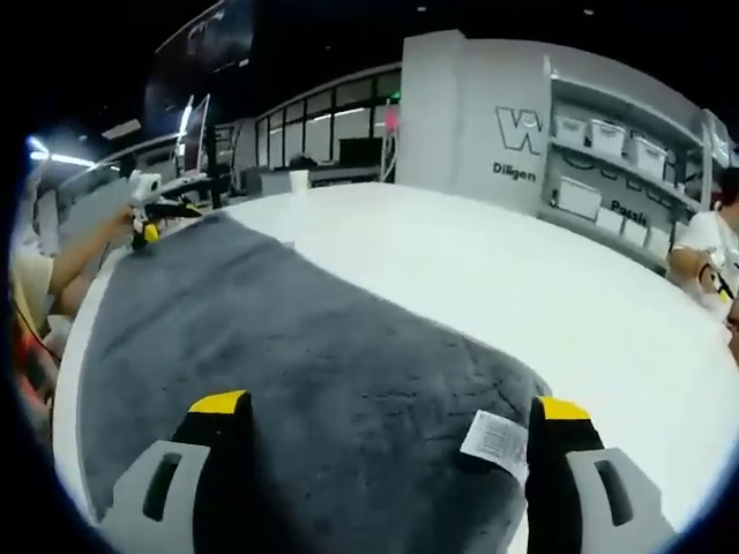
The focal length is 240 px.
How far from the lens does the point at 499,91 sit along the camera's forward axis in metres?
1.678

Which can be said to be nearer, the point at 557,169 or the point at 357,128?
the point at 557,169

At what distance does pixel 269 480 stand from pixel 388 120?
294.6 centimetres

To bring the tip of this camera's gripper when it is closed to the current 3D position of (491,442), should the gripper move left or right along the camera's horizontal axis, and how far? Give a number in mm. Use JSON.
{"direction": "right", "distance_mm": 48}

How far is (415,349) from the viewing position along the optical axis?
0.578ft

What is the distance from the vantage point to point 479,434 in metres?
0.111

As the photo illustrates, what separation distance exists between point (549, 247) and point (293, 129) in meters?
5.670

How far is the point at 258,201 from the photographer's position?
716 mm

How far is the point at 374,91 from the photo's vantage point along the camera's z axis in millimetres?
2953

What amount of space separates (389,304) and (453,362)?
0.086 meters

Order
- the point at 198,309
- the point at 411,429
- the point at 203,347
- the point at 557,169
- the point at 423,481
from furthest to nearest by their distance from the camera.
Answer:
the point at 557,169 > the point at 198,309 > the point at 203,347 > the point at 411,429 > the point at 423,481

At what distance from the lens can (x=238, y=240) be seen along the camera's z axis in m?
0.360

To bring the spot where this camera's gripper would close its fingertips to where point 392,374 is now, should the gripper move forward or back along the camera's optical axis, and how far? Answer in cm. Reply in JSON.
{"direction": "forward", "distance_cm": 2.6}

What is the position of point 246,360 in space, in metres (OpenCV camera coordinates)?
(-0.099, 0.053, 0.153)

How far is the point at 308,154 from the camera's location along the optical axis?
4.336 metres

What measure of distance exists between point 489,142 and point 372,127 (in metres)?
2.078

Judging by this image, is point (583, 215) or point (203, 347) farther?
point (583, 215)

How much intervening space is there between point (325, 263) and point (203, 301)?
0.157 m

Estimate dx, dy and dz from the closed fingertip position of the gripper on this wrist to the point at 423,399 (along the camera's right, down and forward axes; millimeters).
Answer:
(13, 13, 9)

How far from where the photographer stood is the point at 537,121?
1.605m

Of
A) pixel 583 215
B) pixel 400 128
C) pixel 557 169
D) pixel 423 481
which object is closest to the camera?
pixel 423 481

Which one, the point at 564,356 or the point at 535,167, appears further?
the point at 535,167

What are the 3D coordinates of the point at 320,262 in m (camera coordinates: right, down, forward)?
(-0.080, -0.032, 0.305)

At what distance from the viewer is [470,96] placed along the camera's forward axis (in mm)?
1871

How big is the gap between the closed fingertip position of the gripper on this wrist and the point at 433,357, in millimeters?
49

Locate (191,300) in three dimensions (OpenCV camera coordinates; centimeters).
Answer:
(-21.0, 1.4, 20.7)

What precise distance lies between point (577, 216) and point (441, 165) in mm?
1485
